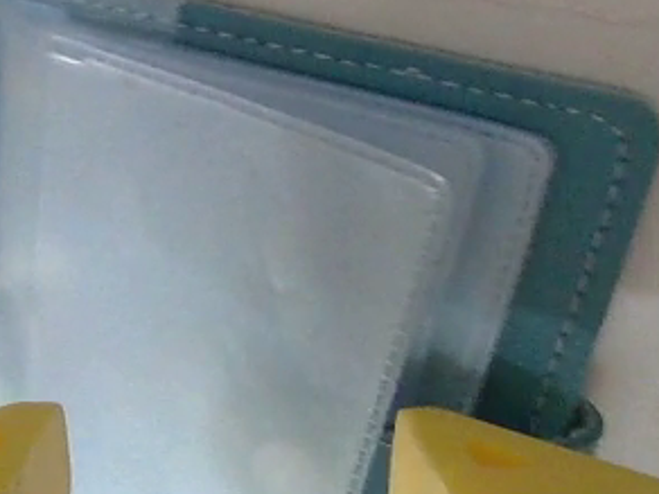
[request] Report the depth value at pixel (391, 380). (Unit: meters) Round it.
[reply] It's about 0.13 meters away.
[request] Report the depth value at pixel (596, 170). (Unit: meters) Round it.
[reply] It's about 0.11 meters away.
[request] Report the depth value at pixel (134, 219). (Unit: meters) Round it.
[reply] It's about 0.13 meters away.
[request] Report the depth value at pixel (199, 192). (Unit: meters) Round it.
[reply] It's about 0.12 meters away.
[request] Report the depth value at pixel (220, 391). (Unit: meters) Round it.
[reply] It's about 0.14 meters away.
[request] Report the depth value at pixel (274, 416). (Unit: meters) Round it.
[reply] It's about 0.14 meters away.
